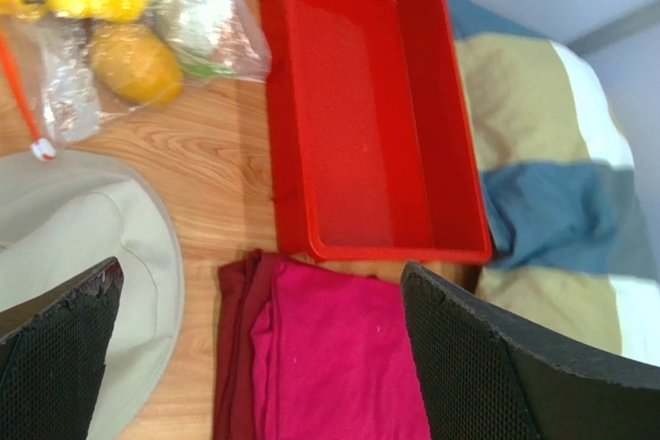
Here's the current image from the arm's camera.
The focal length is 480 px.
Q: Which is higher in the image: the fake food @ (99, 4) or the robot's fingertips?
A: The fake food @ (99, 4)
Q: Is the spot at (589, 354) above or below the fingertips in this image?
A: Below
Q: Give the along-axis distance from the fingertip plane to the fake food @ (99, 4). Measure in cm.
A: 28.6 cm
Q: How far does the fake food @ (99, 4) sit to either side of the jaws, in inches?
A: Left: 5.2 in
